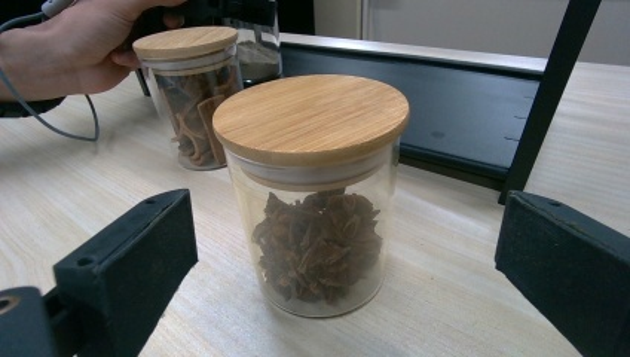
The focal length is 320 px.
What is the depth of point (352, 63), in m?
0.398
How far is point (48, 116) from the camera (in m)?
0.348
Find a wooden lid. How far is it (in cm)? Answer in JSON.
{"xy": [180, 43], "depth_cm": 19.7}
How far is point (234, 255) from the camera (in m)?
0.173
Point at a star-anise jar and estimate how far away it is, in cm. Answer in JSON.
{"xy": [309, 128], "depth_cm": 9.9}
